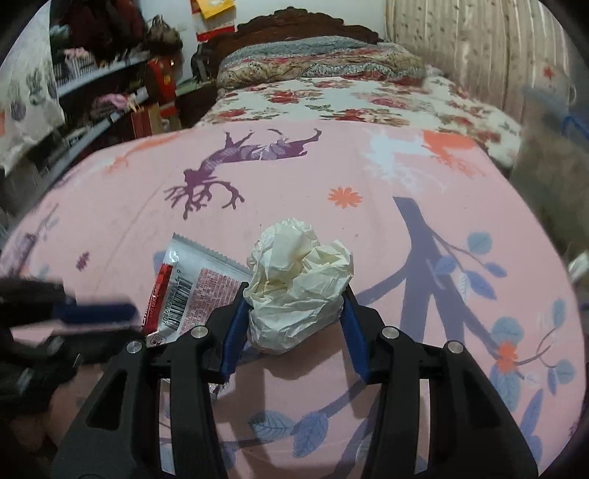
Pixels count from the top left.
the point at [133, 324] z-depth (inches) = 5.0
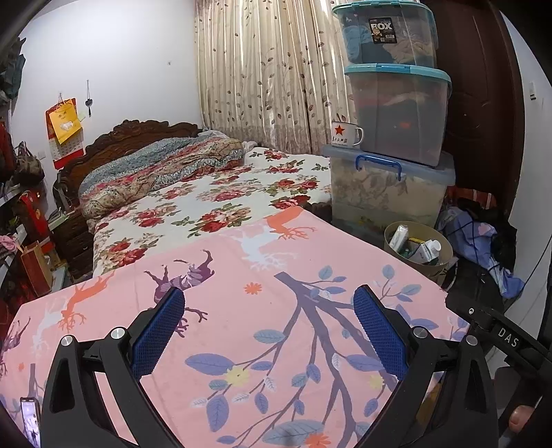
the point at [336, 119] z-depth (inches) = 47.6
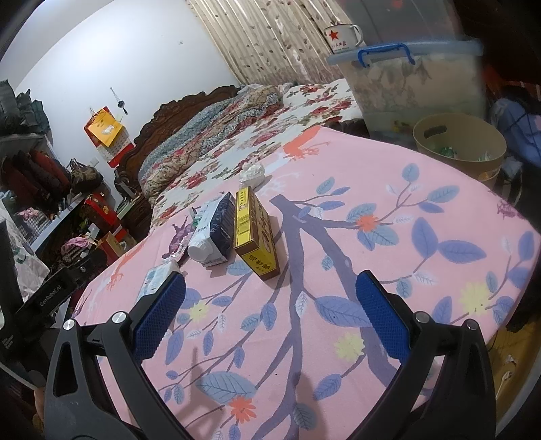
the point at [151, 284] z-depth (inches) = 10.4
